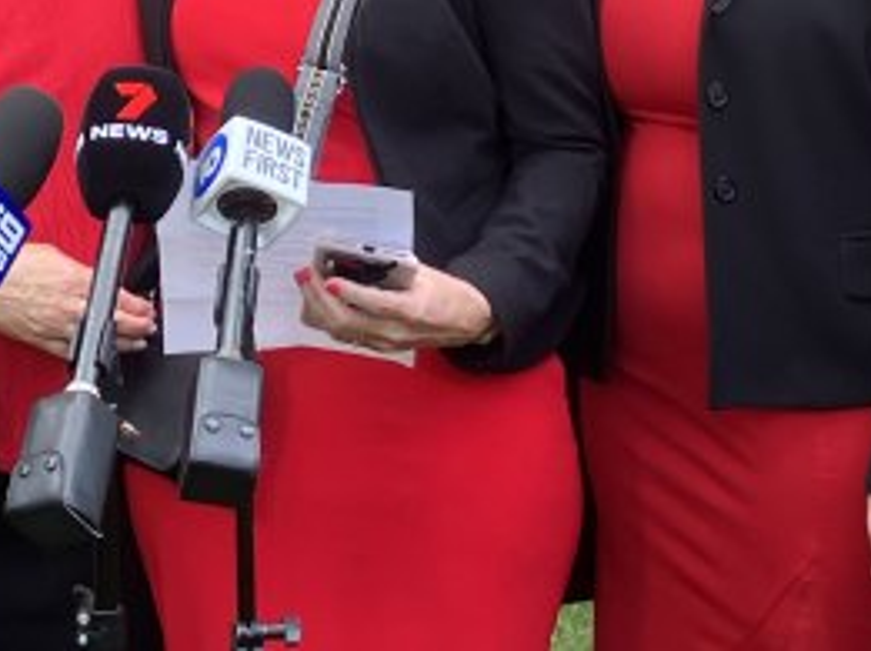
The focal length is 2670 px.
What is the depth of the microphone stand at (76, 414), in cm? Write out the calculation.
Opposite edges: (112, 207), (50, 544)
True size ~ 32.6 cm
Size in the image = sqrt((112 - 50)**2 + (544 - 207)**2) = 343 px
Depth = focal length * true size / size in the image = 2670 * 32.6 / 343 = 253.8 cm
